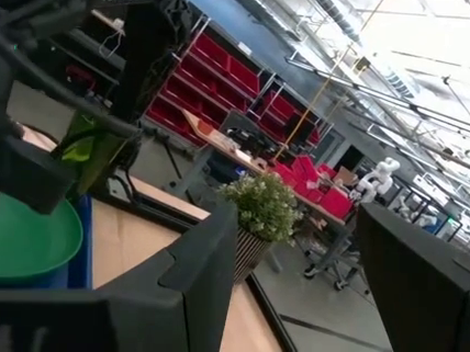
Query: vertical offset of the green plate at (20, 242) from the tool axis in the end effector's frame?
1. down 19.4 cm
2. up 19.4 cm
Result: 1
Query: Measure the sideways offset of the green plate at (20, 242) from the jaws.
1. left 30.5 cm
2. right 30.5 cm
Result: 1
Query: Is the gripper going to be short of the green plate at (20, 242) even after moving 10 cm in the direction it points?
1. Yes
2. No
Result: 1
